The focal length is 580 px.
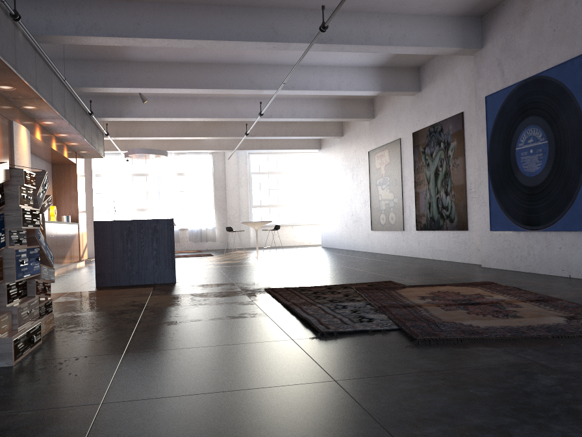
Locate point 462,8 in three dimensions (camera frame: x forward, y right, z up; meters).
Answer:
(8.66, 2.59, 3.17)

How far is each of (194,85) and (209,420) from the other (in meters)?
9.48

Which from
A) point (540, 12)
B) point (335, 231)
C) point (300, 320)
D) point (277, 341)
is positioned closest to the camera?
point (277, 341)

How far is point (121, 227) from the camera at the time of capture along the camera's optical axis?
852cm

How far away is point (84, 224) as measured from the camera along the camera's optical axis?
14.5 metres

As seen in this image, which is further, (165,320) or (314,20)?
(314,20)

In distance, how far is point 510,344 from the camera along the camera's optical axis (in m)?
3.47

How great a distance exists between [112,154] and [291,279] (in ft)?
50.0

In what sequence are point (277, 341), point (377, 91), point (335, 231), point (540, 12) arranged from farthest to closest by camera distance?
point (335, 231)
point (377, 91)
point (540, 12)
point (277, 341)

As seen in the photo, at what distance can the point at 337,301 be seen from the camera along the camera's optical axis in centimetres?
559

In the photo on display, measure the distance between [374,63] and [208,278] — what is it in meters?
5.55

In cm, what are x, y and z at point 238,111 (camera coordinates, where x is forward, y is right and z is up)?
(1415, -128, 262)

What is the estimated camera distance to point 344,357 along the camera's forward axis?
10.9ft

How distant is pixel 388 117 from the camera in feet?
45.3

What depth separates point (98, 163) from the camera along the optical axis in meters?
21.8

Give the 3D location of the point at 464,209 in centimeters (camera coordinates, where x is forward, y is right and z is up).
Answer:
(1026, 311, 16)

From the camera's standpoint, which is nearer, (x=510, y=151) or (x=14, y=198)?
(x=14, y=198)

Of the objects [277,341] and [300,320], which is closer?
[277,341]

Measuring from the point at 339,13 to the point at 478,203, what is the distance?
12.9ft

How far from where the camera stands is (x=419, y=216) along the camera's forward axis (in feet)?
39.9

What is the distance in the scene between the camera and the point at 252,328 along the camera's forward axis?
175 inches

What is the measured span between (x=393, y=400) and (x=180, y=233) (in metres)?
20.2

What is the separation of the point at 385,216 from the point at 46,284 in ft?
34.3
